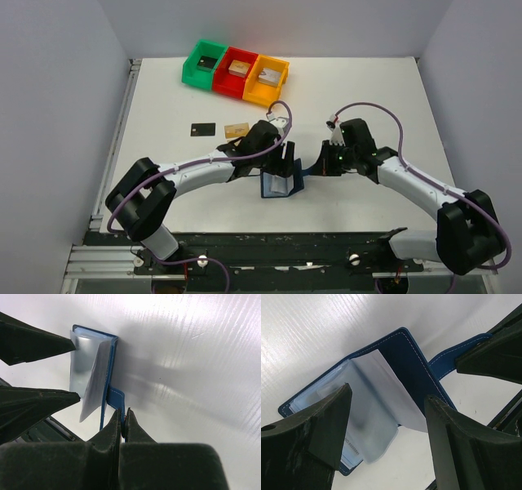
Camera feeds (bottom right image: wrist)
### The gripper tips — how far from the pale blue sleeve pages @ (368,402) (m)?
I'd put it at 0.049 metres.

